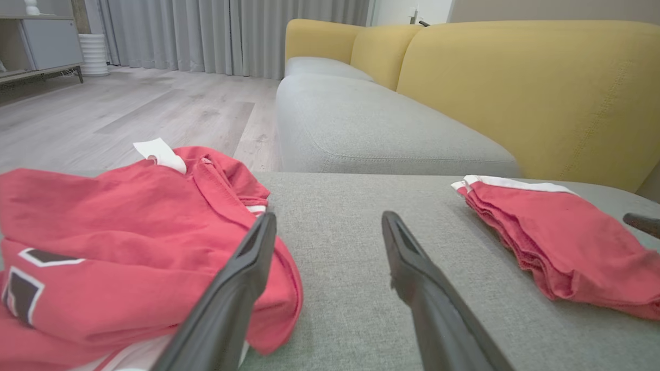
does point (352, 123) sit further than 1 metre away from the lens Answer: no
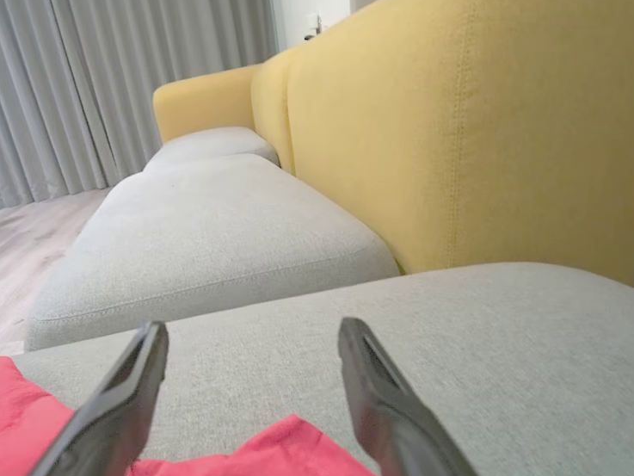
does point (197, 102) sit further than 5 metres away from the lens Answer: no
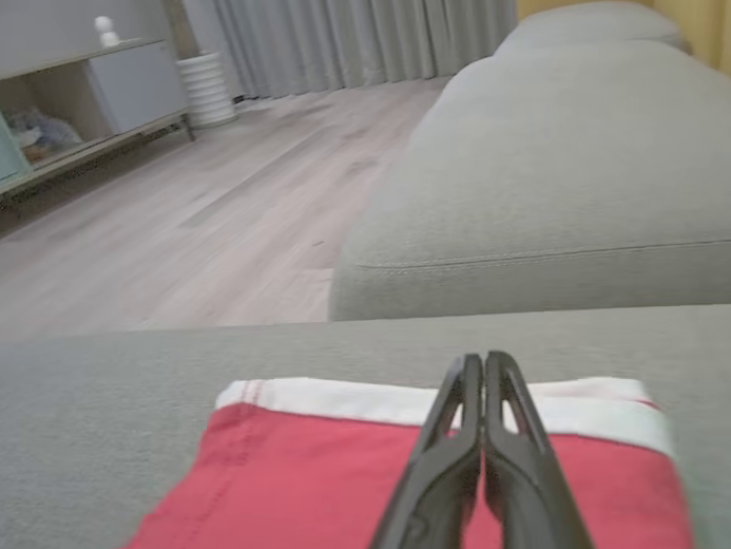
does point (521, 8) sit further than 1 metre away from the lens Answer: yes
